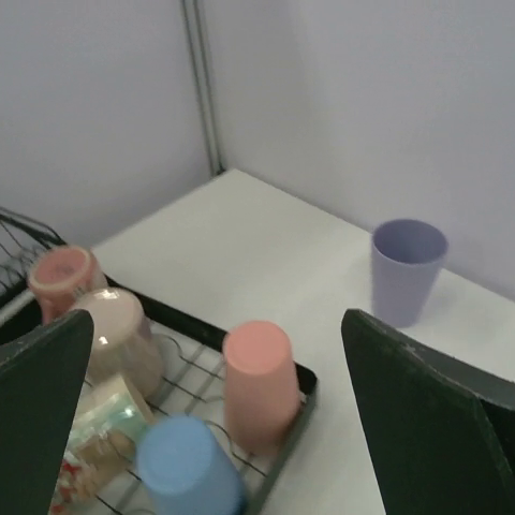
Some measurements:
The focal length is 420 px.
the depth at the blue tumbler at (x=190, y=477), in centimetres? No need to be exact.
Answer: 30 centimetres
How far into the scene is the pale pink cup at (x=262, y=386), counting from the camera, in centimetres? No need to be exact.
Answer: 37 centimetres
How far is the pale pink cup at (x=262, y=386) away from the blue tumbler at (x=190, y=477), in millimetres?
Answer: 101 millimetres
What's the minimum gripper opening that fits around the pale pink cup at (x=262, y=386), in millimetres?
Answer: 69 millimetres
